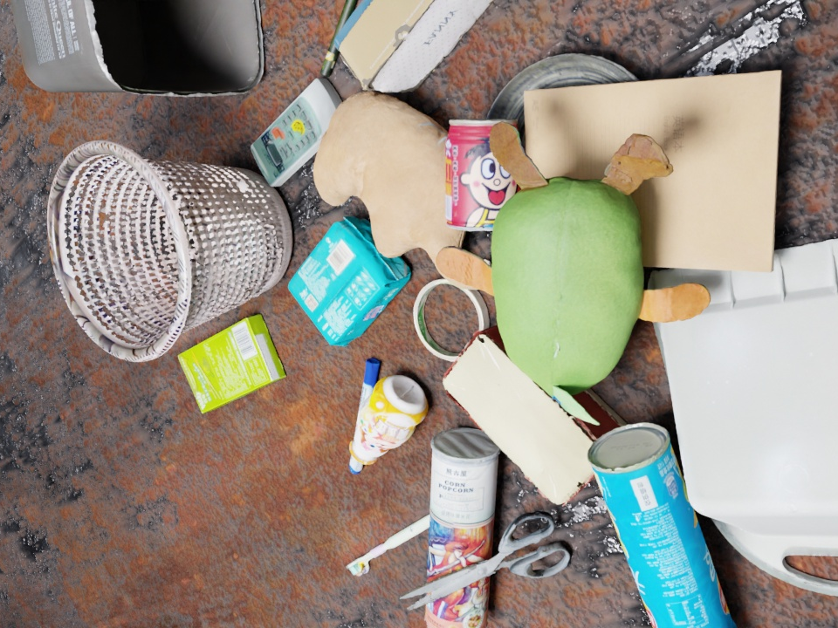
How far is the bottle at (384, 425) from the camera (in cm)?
86.6
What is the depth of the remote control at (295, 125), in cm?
87.5
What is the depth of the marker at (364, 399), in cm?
91.4
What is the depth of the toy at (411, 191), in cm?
77.5
